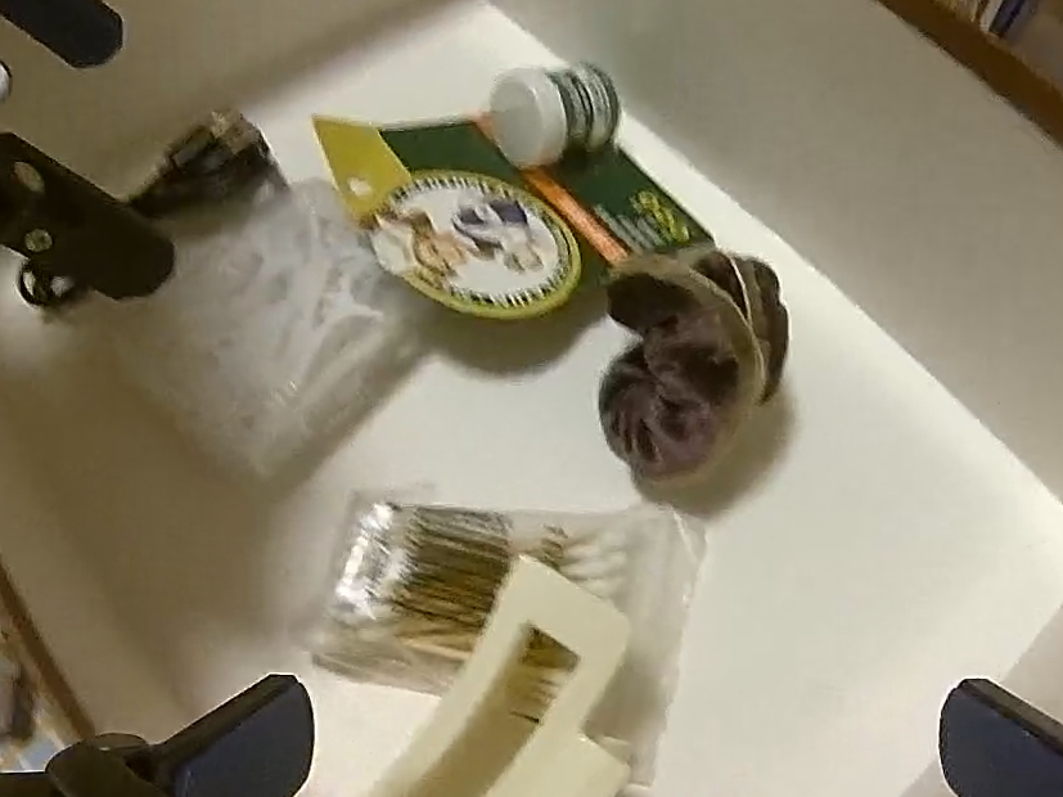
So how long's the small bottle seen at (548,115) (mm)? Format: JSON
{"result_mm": 46}
